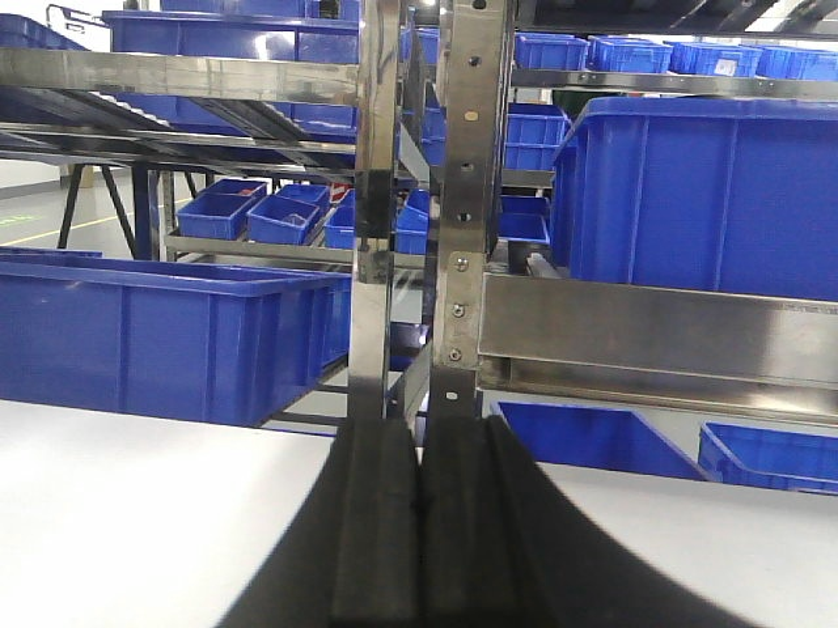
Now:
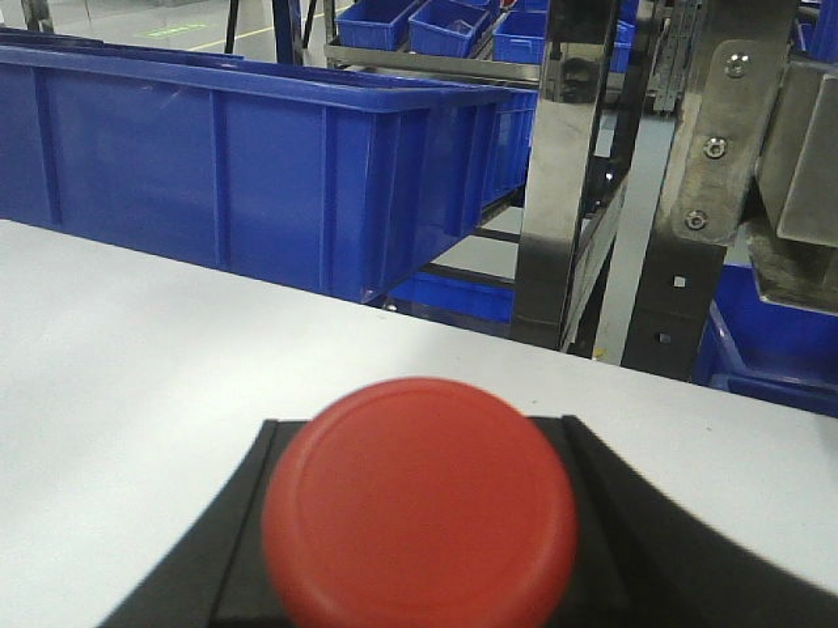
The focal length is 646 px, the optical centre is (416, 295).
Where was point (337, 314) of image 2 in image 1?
[223, 435]
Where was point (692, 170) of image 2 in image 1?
[448, 324]
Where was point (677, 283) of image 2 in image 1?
[451, 397]
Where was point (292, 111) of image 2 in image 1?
[184, 299]
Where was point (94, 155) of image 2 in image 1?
[12, 339]
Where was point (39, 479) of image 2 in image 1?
[34, 543]
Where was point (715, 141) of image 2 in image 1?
[457, 307]
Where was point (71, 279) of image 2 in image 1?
[10, 430]
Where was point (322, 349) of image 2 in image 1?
[216, 457]
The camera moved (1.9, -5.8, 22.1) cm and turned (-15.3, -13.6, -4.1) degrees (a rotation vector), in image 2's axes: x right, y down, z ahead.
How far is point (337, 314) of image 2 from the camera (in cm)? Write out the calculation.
Same point in image 1: (223, 435)
Lens distortion: small
Corrected for the turn = (223, 435) rotated by (15.3, 13.6, 4.1) degrees = (382, 250)
Parallax in y = 250 - 314 = -64 px
Pixels from centre = 250 - 295 = -45 px
Depth = (focal length · move down - pixels from centre · move ahead) / parallax = (646 · (-5.8) - (-45) · 22.1) / (-64) = (-3746.8 - (-994.5)) / (-64) = -2752.3 / (-64) = 43.0 cm
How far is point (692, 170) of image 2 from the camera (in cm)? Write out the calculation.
Same point in image 1: (448, 324)
Lens distortion: small
Corrected for the turn = (448, 324) rotated by (15.3, 13.6, 4.1) degrees = (614, 154)
Parallax in x = 614 - 692 = -78 px
Pixels from centre = 614 - 416 = 198 px
Depth = (focal length · move right - pixels from centre · move ahead) / parallax = (646 · 1.9 - 198 · 22.1) / (-78) = (1227.4 - 4375.8) / (-78) = -3148.4 / (-78) = 40.4 cm
